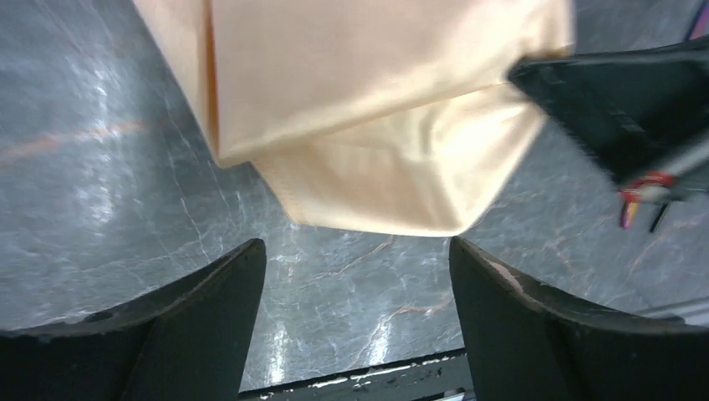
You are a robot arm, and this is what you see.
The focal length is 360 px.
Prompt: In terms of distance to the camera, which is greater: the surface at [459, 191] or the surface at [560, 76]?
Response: The surface at [459, 191]

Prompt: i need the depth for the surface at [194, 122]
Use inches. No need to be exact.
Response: 7 inches

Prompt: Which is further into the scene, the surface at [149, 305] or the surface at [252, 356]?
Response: The surface at [252, 356]

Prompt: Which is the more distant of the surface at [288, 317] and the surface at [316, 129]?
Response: The surface at [288, 317]

